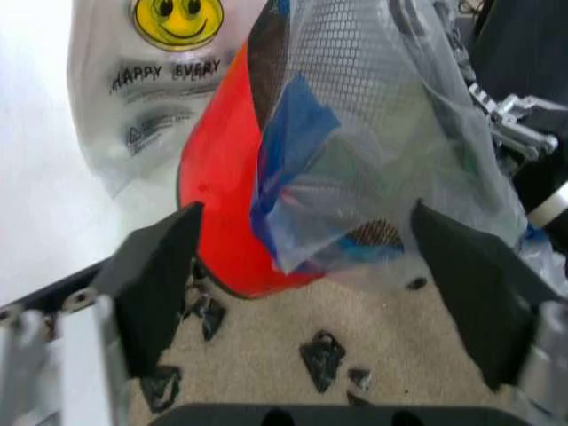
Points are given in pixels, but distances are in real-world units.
* **distance from point [153, 238] to point [88, 121]:** 0.342 m
* **point [88, 121] observed depth:** 0.361 m
* **point [90, 29] depth from viewpoint:** 0.307 m
* **camera depth of point [411, 319]:** 0.570 m
* **shallower of point [130, 177] and point [24, 55]:** point [24, 55]
* **camera range to point [107, 81]:** 0.367 m
* **real distance point [107, 81] to point [90, 29]:** 0.066 m
